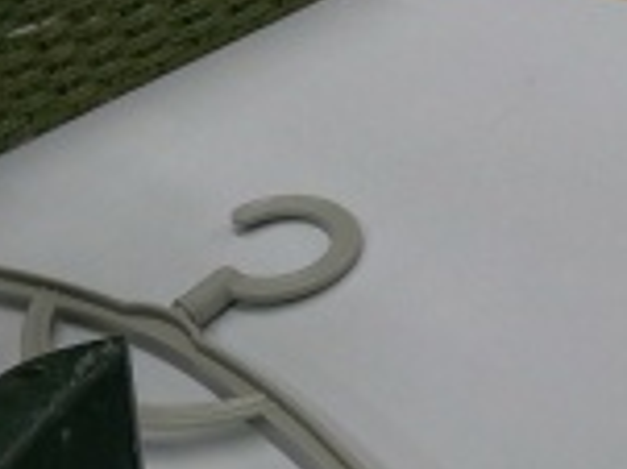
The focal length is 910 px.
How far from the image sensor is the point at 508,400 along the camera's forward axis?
274 millimetres

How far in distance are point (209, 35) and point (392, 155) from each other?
0.165m

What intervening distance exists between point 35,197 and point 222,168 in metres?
0.086

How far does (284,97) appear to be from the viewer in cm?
46.3

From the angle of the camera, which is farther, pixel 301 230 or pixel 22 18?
pixel 22 18

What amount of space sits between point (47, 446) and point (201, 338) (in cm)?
25.1

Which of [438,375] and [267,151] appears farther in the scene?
[267,151]

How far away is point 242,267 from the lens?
359 millimetres

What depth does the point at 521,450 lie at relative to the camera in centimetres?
25.7

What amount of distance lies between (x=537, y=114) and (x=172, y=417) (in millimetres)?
213

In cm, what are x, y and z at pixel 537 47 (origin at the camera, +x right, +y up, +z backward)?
(11.4, 9.4, -45.3)

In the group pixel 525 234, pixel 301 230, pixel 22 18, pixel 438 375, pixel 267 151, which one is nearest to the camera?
pixel 438 375

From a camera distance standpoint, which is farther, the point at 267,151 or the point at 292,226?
the point at 267,151

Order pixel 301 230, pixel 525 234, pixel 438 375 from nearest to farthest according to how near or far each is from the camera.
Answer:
pixel 438 375 < pixel 525 234 < pixel 301 230

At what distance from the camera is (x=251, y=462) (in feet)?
0.912

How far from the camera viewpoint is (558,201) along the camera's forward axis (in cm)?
35.0

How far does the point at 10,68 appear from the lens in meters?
0.462

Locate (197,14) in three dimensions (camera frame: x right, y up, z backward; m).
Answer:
(-0.059, 0.117, -0.511)

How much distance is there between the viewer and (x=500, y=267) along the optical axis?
32.6 cm

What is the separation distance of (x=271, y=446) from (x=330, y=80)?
238 mm

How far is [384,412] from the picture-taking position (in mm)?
282

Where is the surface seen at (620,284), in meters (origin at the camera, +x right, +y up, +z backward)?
(0.107, -0.017, -0.303)

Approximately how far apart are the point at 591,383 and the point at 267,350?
0.367 feet
